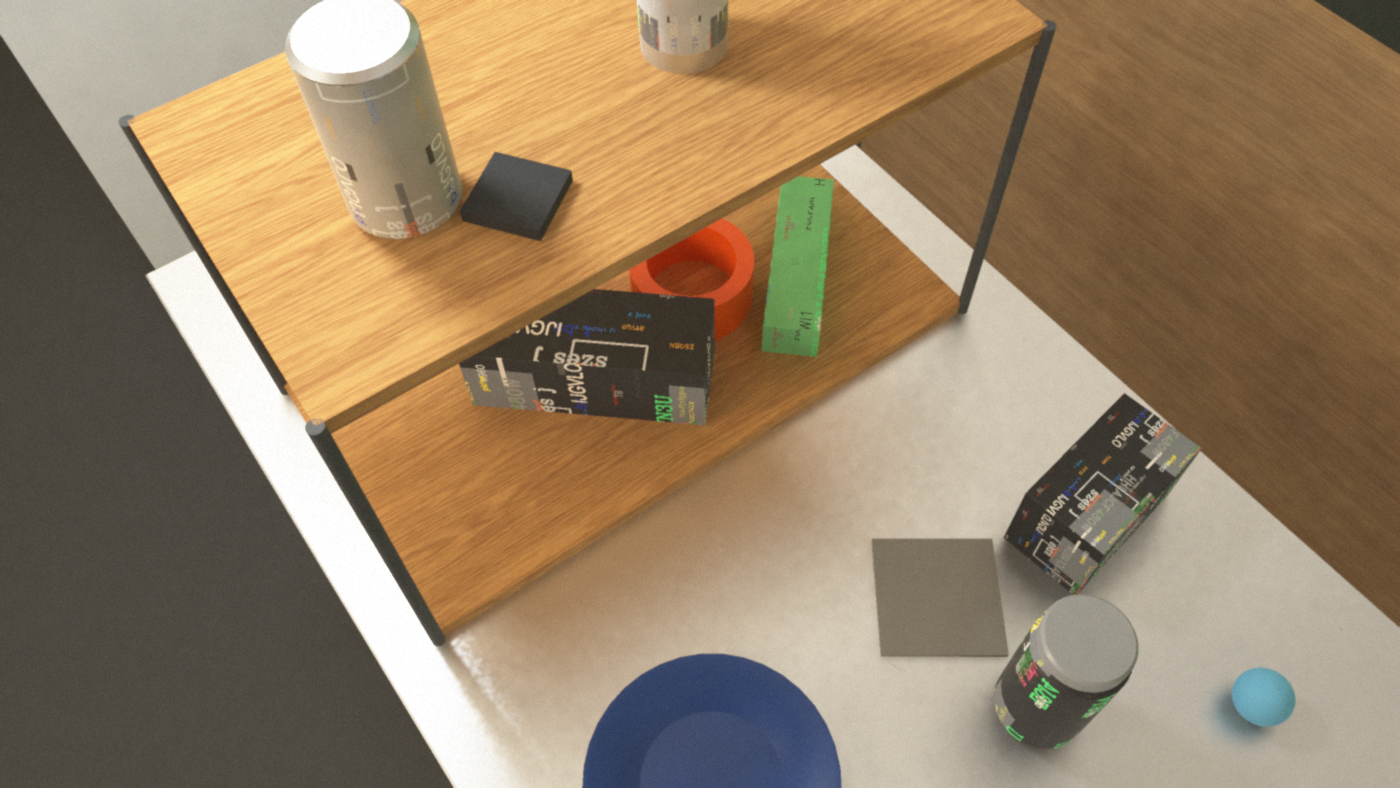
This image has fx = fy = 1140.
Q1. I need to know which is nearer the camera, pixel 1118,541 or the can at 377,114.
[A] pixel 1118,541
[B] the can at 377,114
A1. B

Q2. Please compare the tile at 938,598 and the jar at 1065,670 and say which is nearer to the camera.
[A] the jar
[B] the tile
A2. A

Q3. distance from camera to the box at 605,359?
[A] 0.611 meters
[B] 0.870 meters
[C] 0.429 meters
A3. B

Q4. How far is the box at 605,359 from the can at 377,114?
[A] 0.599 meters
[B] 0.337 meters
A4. B

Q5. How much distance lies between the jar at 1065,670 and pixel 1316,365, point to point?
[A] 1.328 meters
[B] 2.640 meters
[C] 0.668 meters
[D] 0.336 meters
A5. C

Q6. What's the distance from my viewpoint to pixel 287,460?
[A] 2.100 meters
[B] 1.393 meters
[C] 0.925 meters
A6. C

